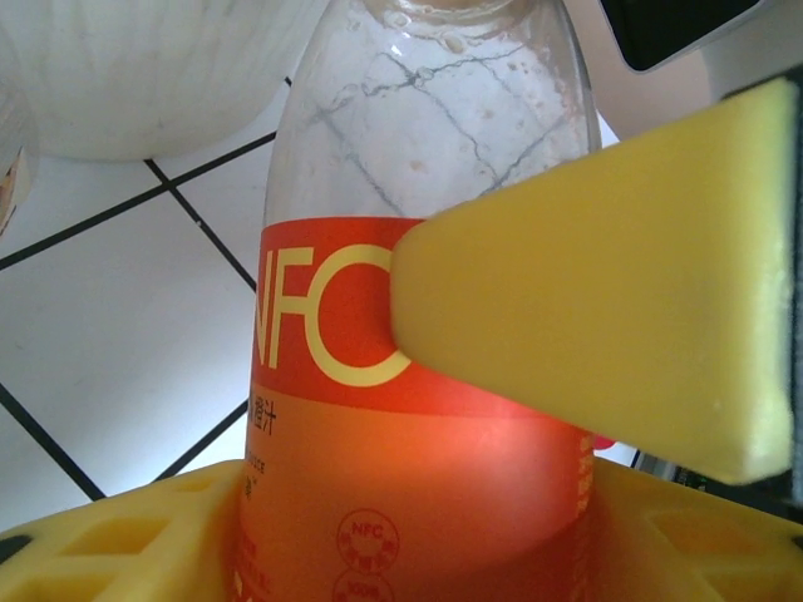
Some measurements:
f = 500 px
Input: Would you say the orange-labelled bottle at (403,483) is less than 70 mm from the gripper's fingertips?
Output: Yes.
